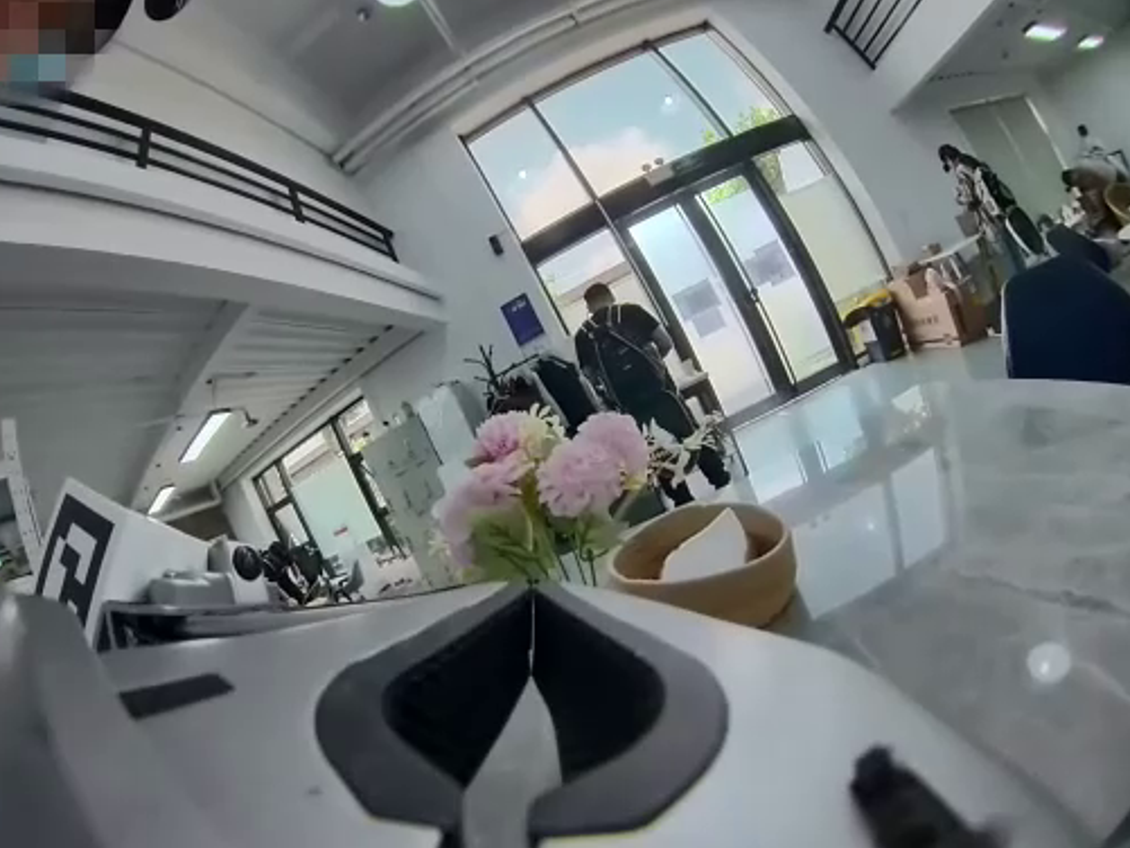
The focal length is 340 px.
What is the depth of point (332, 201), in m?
2.777
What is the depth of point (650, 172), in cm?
318.7
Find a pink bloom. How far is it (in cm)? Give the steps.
Pixel: (578, 481)
Edges: (540, 482), (618, 471)
Size in pixels = sqrt((618 - 540)^2 + (482 - 471)^2) = 79 px
Physical size ≈ 4.1 cm
Distance = focal length * physical size / size in pixels = 340 * 4.1 / 79 = 17.6 cm
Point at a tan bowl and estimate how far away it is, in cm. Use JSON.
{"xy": [754, 594], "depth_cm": 27.1}
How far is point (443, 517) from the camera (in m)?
0.199
